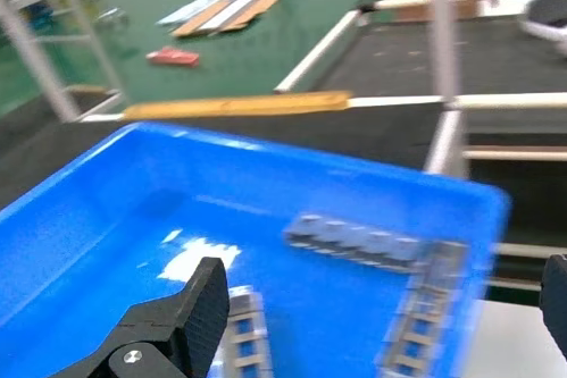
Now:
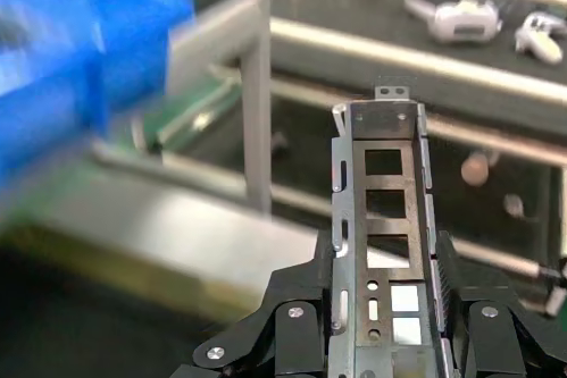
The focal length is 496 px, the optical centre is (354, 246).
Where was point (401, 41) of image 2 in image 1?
[537, 71]
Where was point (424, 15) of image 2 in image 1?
[548, 35]
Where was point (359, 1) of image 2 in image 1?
[474, 37]
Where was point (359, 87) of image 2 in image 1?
[520, 137]
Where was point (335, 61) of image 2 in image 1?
[492, 118]
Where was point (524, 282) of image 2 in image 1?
out of view
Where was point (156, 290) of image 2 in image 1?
out of view
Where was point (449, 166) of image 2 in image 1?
out of view
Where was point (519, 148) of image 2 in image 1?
out of view
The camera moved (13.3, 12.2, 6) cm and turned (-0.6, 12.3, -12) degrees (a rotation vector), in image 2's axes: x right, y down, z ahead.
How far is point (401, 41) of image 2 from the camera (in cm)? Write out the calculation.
Same point in image 1: (537, 71)
Lens distortion: small
Without the rotation = (537, 71) rotated by (0.6, -12.3, 12) degrees = (455, 105)
Parallax in y = 105 - 41 = 64 px
Pixels from centre = 105 - 246 = -141 px
Depth = (focal length · move down - pixels from centre · move ahead) / parallax = (496 · 12.2 - (-141) · 6) / 64 = (6051.2 - (-846)) / 64 = 6897.2 / 64 = 107.8 cm
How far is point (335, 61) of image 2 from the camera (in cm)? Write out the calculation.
Same point in image 1: (492, 118)
Lens distortion: small
Without the rotation = (492, 118) rotated by (0.6, -12.3, 12) degrees = (406, 137)
Parallax in y = 137 - 61 = 76 px
Pixels from centre = 137 - 246 = -109 px
Depth = (focal length · move down - pixels from centre · move ahead) / parallax = (496 · 12.2 - (-109) · 6) / 76 = (6051.2 - (-654)) / 76 = 6705.2 / 76 = 88.2 cm
